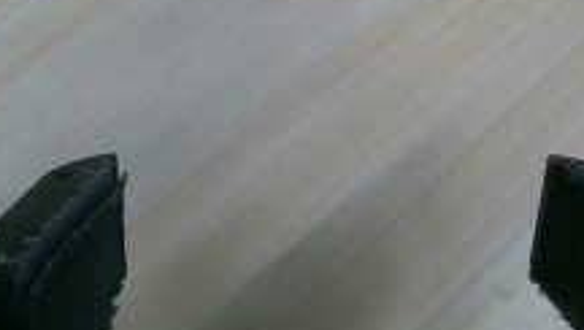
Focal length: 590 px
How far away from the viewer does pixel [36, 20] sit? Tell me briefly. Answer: 0.139 m.
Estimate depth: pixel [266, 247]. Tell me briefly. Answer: 0.133 m.
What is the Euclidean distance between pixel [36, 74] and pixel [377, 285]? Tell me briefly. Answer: About 0.093 m, straight-line.
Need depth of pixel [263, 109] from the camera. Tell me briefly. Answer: Somewhere near 0.140 m.
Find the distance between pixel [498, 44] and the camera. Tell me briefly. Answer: Looks like 0.148 m.
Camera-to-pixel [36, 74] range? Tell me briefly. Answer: Close to 0.137 m.
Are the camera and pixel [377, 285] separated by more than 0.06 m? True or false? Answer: True.
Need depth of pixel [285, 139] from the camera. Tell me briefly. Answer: 0.139 m or so.
